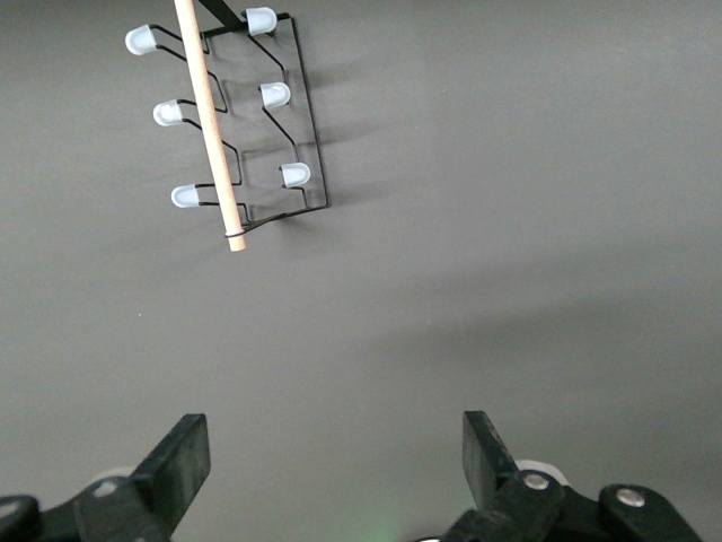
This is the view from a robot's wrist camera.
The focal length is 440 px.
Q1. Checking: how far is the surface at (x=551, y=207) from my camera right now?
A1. roughly 54.9cm

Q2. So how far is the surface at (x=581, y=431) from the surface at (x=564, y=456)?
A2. roughly 4.4cm

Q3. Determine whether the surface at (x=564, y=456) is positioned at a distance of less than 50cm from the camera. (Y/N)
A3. N

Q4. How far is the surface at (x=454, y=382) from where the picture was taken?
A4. roughly 59.9cm

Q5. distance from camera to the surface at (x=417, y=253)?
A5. roughly 56.3cm

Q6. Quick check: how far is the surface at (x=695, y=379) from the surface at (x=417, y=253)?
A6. roughly 42.3cm

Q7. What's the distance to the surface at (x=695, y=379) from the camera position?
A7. roughly 59.4cm

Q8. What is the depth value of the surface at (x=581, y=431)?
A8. roughly 61.2cm

